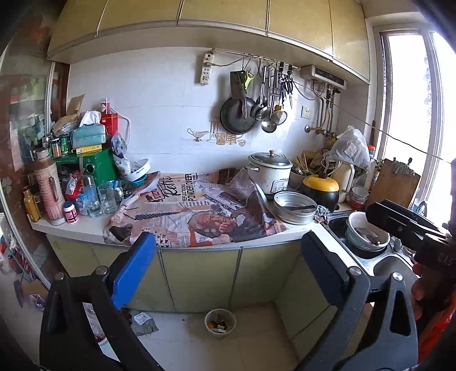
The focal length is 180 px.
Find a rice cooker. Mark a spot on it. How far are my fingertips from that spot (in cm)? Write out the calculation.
Where the fingertips would meet: pixel (228, 230), depth ≈ 13.1 cm
Rice cooker: pixel (269, 174), depth ≈ 85.3 cm
Forward = object depth - fingertip depth = 85.3 - 13.1 = 72.2 cm
Right of the fingertips ≈ 20.3 cm
Down from the fingertips ≈ -8.3 cm
Distance = sqrt(forward^2 + right^2 + down^2) = sqrt(72.2^2 + 20.3^2 + (-8.3)^2) = 75.5 cm
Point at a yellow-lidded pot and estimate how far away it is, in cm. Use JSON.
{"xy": [321, 188], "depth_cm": 82.9}
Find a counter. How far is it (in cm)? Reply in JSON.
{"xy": [85, 228], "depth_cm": 52.2}
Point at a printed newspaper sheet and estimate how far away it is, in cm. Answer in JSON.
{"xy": [199, 211], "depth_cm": 76.5}
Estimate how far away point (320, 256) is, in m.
0.08
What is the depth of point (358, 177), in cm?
90.1
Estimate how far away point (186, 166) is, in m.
1.06
